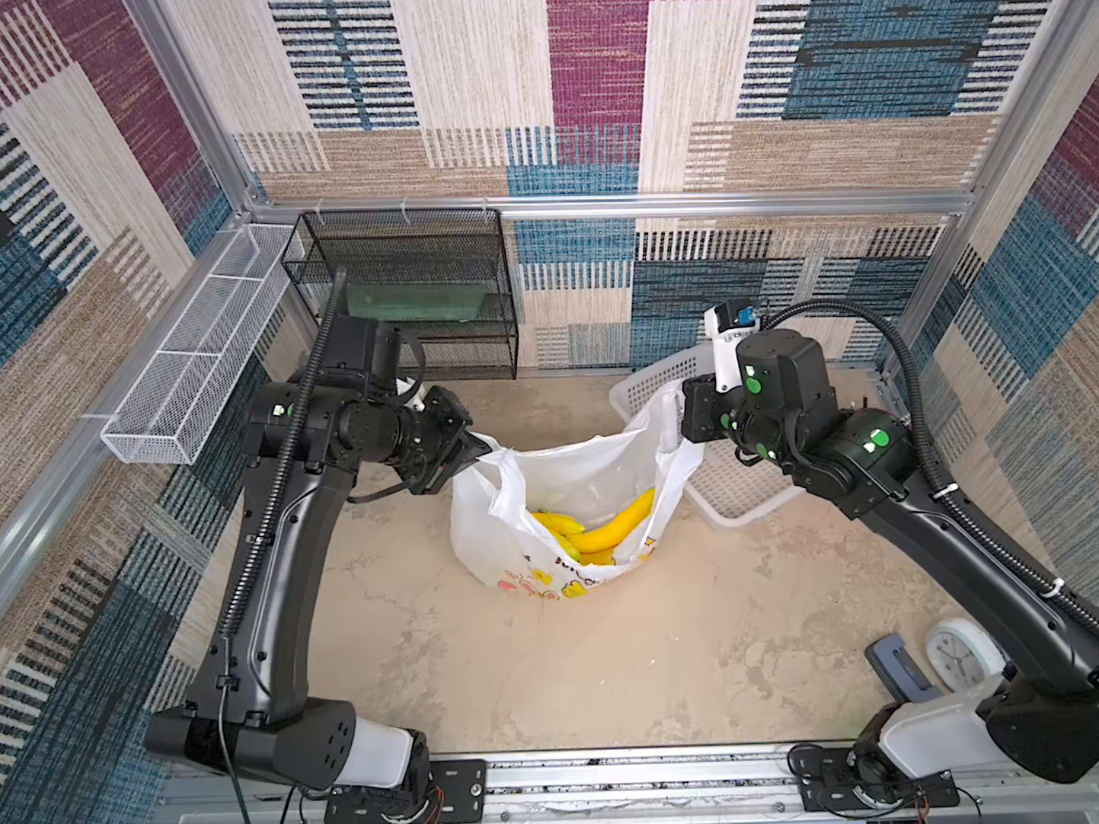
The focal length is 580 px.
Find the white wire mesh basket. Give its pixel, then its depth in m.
(165, 416), 0.713 m
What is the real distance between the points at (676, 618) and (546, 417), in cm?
46.9
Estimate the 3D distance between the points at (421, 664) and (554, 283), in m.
0.702
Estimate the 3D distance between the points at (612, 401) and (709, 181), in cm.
40.2
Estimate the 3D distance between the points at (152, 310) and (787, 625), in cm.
100.0
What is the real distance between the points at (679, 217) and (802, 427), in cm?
63.8
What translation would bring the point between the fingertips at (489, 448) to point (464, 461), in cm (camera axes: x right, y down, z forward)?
-1.5, 1.1, -6.2
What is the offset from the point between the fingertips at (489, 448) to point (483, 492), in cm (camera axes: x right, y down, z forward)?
-1.6, 5.6, 4.5
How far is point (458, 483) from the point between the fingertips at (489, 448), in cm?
8.2
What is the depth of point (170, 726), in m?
0.380
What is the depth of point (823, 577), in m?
0.946
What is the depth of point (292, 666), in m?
0.413
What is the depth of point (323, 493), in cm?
42.8
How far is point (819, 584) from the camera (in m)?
0.942
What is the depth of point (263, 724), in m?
0.382
